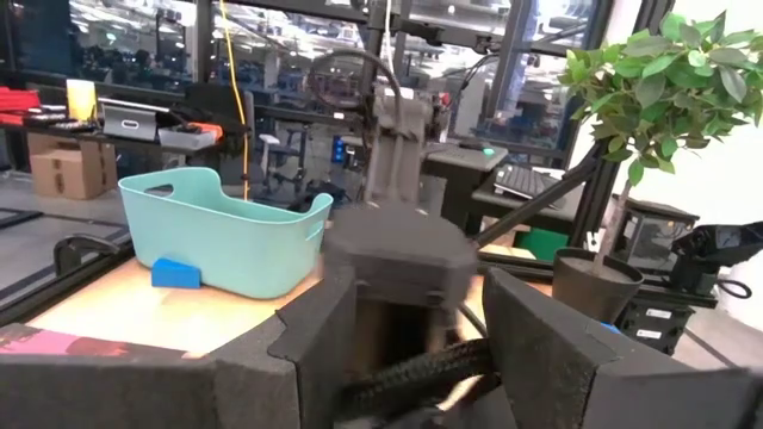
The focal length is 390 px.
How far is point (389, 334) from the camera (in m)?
0.17
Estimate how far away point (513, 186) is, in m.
1.05
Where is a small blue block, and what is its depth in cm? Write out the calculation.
Position in the image: (173, 274)
Opposite edges: (151, 272), (199, 274)
Apparent size = sqrt((199 - 151)**2 + (274 - 272)**2) = 48 px
True size ~ 6.0 cm
Distance from the camera = focal length * true size / apparent size = 390 * 6.0 / 48 = 48.8 cm
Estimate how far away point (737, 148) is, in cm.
239.8
